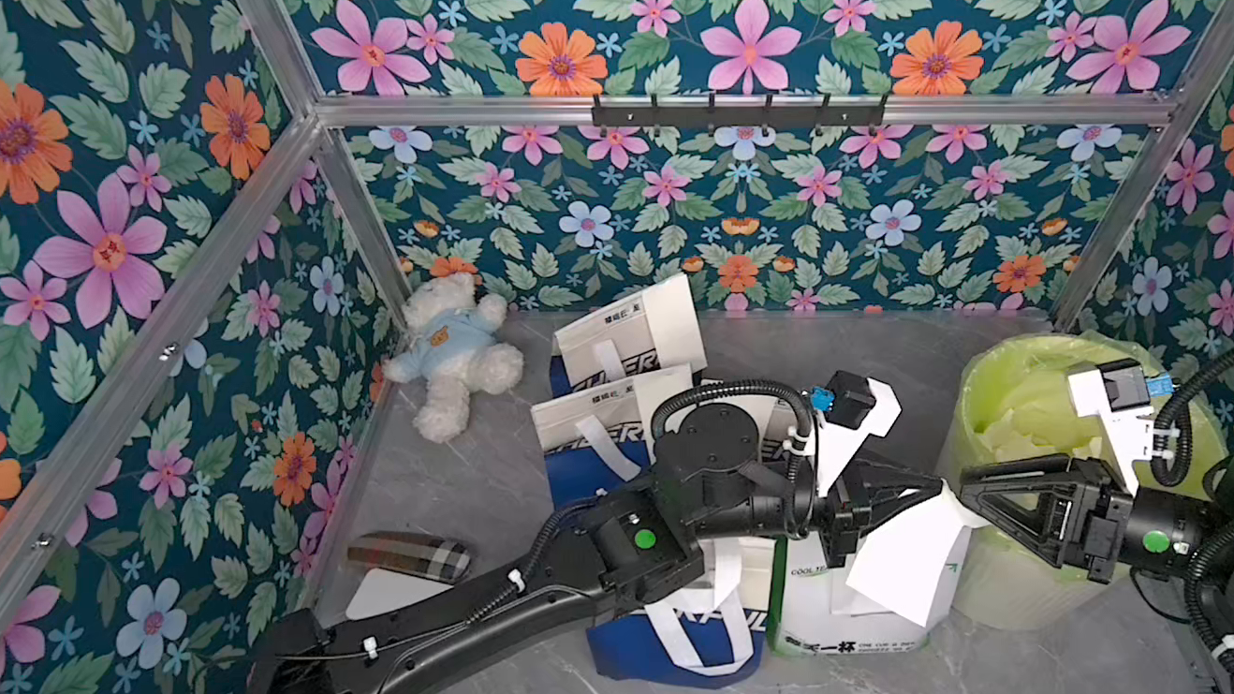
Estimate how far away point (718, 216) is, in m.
1.114
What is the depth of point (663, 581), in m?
0.498
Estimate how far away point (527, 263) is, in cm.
117.9
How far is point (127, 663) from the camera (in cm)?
68.2
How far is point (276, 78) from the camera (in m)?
0.895
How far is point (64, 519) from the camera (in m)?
0.565
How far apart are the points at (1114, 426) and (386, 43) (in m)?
0.932
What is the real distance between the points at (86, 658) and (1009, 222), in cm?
128.4
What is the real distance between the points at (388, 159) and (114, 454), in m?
0.578
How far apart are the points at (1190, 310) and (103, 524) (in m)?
1.315
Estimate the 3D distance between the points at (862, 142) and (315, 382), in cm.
88.0
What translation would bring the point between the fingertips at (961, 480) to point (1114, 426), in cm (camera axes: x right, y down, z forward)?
8.7, -4.5, -5.0
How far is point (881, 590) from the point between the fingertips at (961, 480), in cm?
11.3
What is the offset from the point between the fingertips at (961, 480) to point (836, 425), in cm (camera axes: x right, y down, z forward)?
-10.1, -4.4, -3.1
